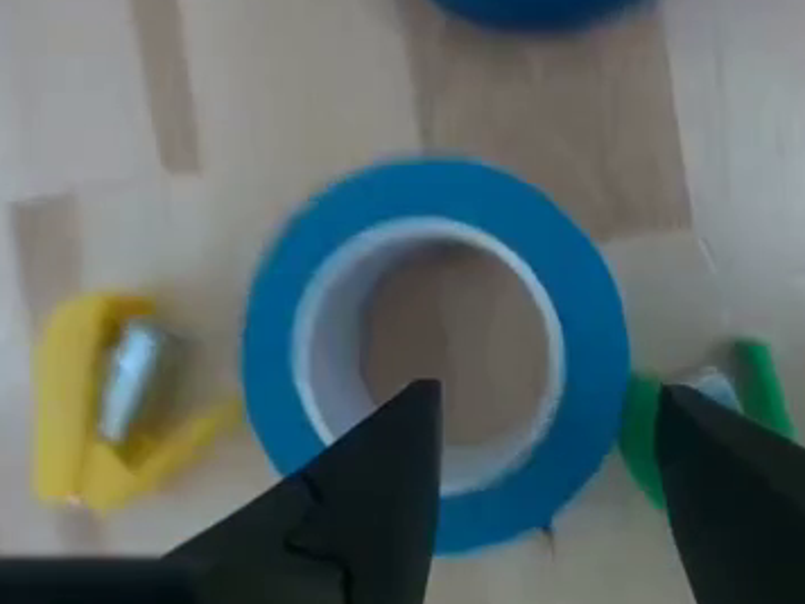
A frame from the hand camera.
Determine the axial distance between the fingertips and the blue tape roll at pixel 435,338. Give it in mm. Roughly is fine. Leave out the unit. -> 29
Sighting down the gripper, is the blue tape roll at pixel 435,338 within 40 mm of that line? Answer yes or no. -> Yes.
